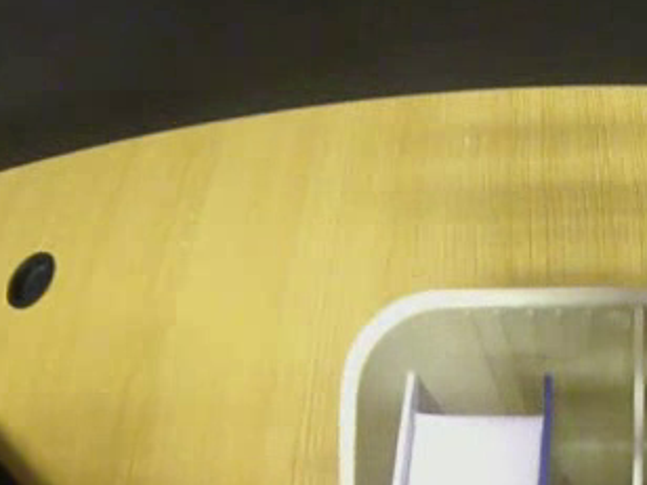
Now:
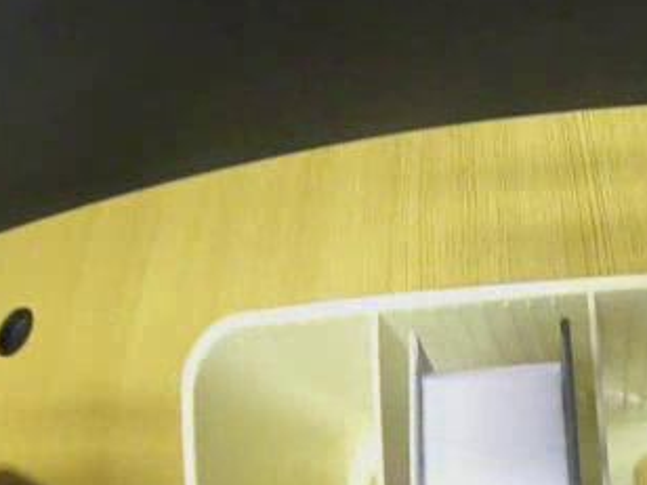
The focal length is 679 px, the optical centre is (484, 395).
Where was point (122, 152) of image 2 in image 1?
[192, 78]
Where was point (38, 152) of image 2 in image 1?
[90, 70]
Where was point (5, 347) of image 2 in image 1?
[18, 297]
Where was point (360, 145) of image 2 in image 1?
[472, 99]
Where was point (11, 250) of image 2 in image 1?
[36, 183]
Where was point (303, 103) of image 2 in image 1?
[427, 41]
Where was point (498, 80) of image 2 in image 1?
out of view
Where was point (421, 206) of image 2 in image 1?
[547, 174]
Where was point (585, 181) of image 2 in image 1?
out of view
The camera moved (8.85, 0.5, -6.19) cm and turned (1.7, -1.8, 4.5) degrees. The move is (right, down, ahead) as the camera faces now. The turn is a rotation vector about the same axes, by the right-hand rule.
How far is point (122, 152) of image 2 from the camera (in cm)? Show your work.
In image 1: (192, 78)
Lens distortion: too large to triangulate
Estimated depth ≈ 47.1 cm
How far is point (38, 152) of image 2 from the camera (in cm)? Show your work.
In image 1: (90, 70)
Lens distortion: too large to triangulate
Estimated depth ≈ 44.5 cm
